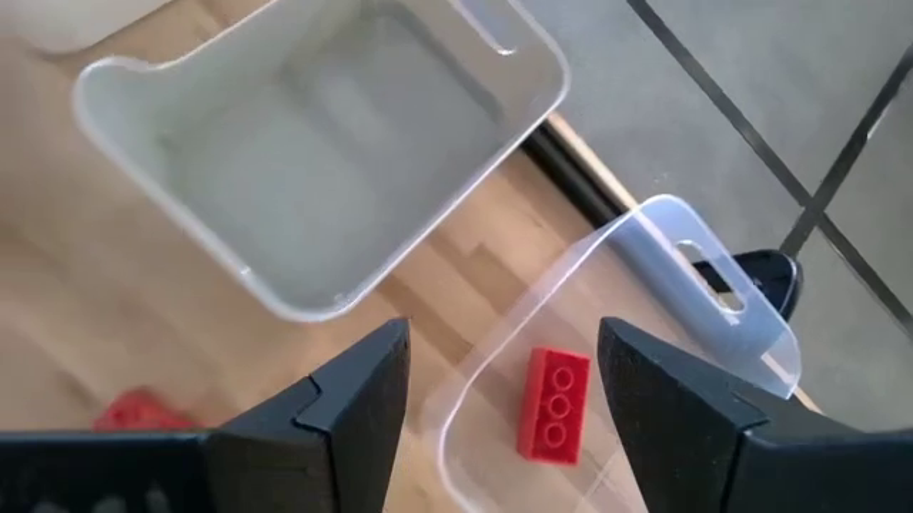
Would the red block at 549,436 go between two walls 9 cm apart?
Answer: Yes
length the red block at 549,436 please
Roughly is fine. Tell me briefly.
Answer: Approximately 6 cm.
